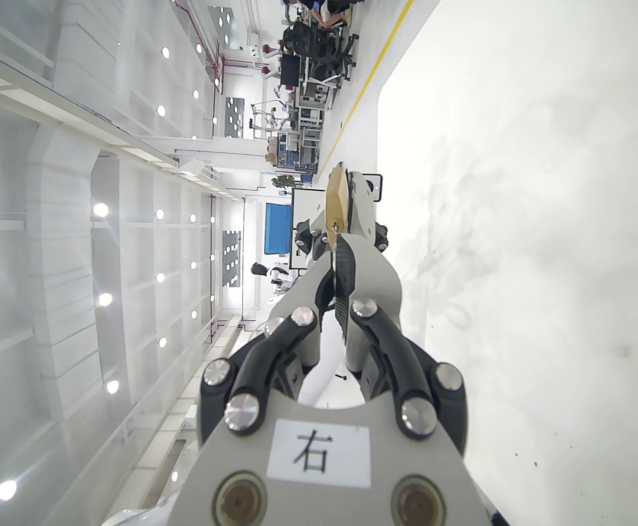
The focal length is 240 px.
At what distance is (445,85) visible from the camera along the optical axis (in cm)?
29.4

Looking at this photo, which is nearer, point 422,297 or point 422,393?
point 422,393

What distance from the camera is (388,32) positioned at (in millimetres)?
2237

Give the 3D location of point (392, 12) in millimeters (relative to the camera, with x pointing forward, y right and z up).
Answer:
(2129, 654, 2270)

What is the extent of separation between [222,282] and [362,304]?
6.80m

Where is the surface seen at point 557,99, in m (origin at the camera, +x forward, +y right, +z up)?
(0.162, 0.173, 0.112)

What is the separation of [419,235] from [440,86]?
20.0cm

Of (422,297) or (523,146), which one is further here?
(422,297)

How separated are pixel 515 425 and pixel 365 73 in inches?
146.77

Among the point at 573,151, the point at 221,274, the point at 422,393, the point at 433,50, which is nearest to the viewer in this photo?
the point at 422,393

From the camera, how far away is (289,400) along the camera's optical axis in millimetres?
64

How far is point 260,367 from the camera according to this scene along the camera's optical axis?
7.0 centimetres

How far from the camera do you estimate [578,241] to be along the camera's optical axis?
0.504 ft

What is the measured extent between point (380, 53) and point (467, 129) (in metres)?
3.00

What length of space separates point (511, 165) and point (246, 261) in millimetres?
6438

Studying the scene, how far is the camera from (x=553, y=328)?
169 millimetres

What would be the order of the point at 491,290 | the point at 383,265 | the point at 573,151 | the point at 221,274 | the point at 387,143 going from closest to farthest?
the point at 383,265 → the point at 573,151 → the point at 491,290 → the point at 387,143 → the point at 221,274

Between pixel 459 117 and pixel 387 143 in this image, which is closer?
pixel 459 117

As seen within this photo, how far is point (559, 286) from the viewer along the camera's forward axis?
6.54 inches

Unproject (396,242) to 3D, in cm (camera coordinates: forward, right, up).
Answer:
(44.5, 13.7, 1.7)

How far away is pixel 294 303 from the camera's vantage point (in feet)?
0.32

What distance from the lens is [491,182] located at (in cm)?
22.8

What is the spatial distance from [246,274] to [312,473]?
21.543 ft
